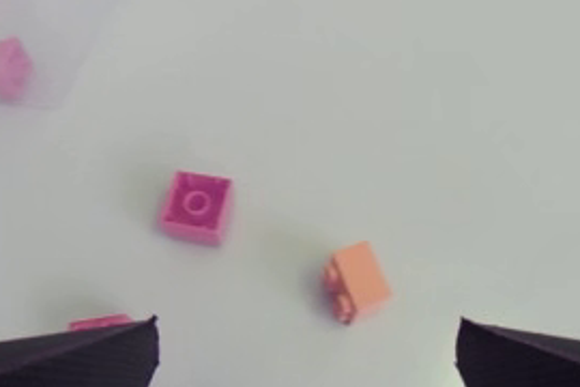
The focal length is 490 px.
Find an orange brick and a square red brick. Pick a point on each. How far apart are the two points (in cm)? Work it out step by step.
Orange brick: at (355, 282), depth: about 22.6 cm
Square red brick: at (198, 203), depth: about 25.5 cm
Offset in the image plane: about 8.9 cm
Depth offset = 25.5 - 22.6 = 2.9 cm
Straight-line distance = sqrt(offset in the image plane^2 + depth offset^2) = sqrt(8.9^2 + 2.9^2) = 9.4 cm
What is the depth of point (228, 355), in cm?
23.7
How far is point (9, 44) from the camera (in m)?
0.281
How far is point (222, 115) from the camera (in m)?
0.300
